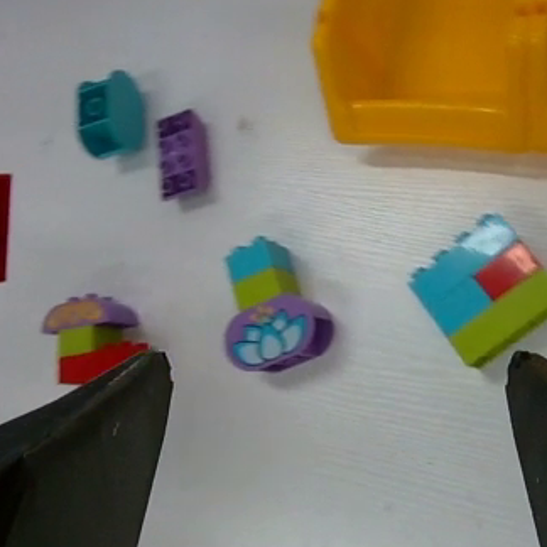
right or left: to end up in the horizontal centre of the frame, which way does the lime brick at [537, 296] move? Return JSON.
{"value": "left"}

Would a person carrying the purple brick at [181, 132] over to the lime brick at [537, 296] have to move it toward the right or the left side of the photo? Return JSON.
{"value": "right"}

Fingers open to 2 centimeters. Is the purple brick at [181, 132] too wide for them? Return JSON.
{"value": true}

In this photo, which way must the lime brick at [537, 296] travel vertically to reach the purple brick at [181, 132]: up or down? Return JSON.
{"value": "up"}

